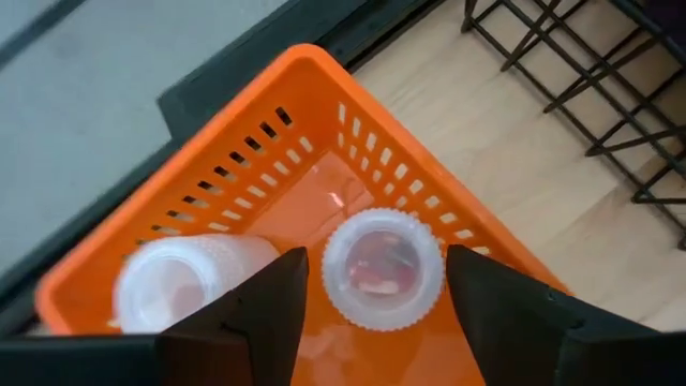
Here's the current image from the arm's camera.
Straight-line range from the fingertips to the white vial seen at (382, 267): 0.013 meters.
